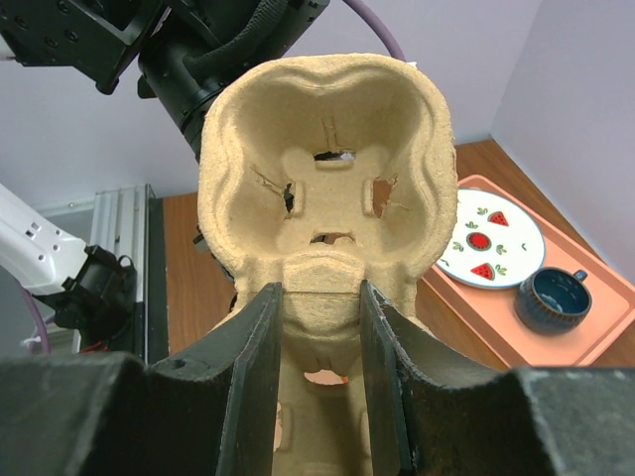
Depth of pixel (414, 260) from the viewer?
1: 28.6cm
2: 57.0cm
3: 14.4cm
4: 113.6cm
-> 3
Could you tell me how far apart pixel (396, 182) and pixel (82, 283) really are?
1: 41.9cm
2: 20.0cm
-> 1
between pixel (510, 318) and pixel (49, 259) which is further from camera
1: pixel (510, 318)
2: pixel (49, 259)
-> 1
So how far away from us is pixel (82, 283) in this picture?
1: 154.6cm
2: 82.8cm
3: 44.4cm
-> 3
So how far away from us is pixel (594, 83) in this picture?
1: 31.8cm
2: 116.7cm
3: 60.9cm
-> 3
Distance from pixel (218, 226) to pixel (594, 83)?
1: 136.8cm
2: 69.9cm
-> 2
What is the depth value of pixel (218, 226)?
1: 15.2cm
2: 29.1cm
3: 8.0cm
-> 1
Pixel (396, 182): more than 7.7cm from the lens or not?
1: Yes
2: No
-> 1
